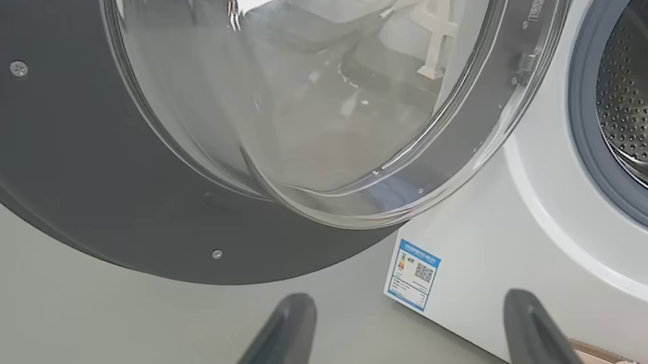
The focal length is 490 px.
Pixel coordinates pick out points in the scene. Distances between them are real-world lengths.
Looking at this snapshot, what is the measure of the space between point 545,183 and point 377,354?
34.8 centimetres

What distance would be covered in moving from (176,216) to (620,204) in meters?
0.472

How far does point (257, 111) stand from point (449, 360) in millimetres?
530

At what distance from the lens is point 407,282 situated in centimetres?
72.8

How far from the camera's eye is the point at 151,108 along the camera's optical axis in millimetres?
300

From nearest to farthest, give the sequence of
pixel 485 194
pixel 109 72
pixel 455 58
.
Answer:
pixel 109 72, pixel 455 58, pixel 485 194

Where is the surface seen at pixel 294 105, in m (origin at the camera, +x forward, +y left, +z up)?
(0.363, 0.018, 0.052)

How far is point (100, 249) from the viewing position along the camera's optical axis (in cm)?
33.3

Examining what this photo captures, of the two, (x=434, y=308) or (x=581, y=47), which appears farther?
(x=434, y=308)

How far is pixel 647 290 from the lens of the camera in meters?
0.511

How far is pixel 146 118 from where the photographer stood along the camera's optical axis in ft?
1.002

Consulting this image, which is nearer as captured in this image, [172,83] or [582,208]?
[172,83]

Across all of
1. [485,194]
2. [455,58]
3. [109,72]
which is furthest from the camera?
[485,194]

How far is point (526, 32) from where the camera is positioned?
458 mm

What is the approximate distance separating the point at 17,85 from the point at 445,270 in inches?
21.59

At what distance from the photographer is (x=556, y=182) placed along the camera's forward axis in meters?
0.553

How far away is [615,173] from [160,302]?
0.651m

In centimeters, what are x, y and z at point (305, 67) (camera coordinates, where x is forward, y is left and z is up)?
(35.6, 1.0, 7.7)

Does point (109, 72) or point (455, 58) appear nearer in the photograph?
point (109, 72)

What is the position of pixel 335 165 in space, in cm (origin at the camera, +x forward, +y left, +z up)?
(40.7, -1.2, 1.3)

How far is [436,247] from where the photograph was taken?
67.1 centimetres

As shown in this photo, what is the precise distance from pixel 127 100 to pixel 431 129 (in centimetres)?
25.6

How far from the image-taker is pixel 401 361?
685 mm
